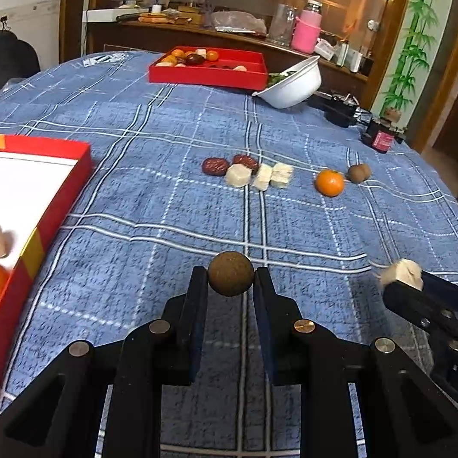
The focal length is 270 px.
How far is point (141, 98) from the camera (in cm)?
39.8
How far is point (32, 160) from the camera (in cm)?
23.0
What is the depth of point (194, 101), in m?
0.42
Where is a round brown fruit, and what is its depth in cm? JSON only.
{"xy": [231, 273], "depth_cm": 11.2}
